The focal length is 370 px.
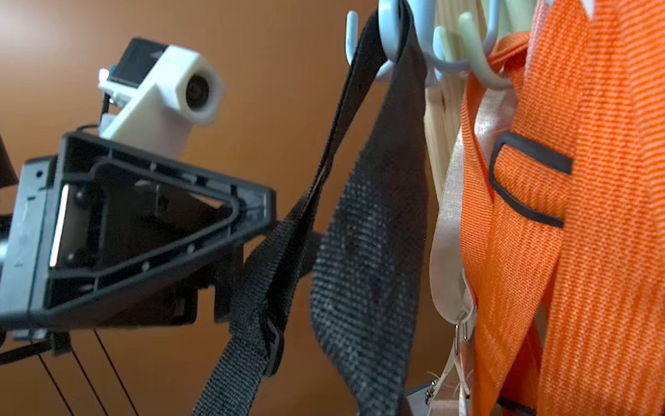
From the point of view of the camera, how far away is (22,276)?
14.9cm

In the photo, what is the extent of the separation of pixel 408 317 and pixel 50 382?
2.212 feet

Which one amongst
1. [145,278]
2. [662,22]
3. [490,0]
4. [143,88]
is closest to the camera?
[662,22]

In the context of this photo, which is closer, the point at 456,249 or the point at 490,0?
the point at 490,0

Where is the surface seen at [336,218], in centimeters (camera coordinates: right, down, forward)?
(0.2, 0.2, 9.0)

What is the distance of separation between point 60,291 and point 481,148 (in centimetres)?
18.6

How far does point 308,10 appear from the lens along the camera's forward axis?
1.707 ft

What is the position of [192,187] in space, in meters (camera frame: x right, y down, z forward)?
(-0.054, -0.008, 0.157)

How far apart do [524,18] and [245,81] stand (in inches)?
16.77

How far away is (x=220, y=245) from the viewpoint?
0.151 m

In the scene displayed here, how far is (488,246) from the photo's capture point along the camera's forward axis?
7.70 inches

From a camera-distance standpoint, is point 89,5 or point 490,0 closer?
point 490,0

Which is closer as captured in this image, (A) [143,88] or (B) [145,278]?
(B) [145,278]

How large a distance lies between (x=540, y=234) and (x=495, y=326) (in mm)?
66

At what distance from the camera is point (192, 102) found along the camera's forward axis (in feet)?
0.737

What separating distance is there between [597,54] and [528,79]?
2.12 inches

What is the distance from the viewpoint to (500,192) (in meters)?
0.167

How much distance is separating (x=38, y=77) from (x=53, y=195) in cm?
45.1

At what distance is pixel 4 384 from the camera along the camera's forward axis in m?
0.572

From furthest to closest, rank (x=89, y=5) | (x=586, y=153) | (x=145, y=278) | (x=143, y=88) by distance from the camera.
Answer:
(x=89, y=5) > (x=143, y=88) > (x=145, y=278) > (x=586, y=153)

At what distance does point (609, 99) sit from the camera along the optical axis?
9.0 centimetres

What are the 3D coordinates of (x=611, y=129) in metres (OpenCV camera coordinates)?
(0.078, -0.020, 0.091)

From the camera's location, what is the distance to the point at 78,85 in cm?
50.6
